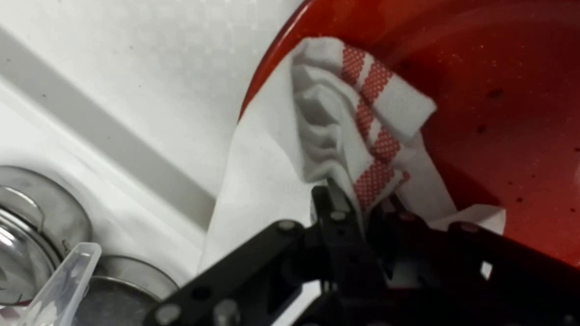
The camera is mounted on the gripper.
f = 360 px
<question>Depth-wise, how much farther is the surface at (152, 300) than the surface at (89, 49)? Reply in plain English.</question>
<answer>It's 7.0 cm farther away.</answer>
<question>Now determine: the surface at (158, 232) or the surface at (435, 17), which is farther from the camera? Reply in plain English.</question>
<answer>That's the surface at (158, 232).</answer>
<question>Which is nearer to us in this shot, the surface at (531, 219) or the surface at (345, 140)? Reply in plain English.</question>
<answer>The surface at (345, 140), it seems.</answer>
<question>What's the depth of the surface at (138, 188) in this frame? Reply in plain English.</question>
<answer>The camera is 19.9 cm from the surface at (138, 188).</answer>
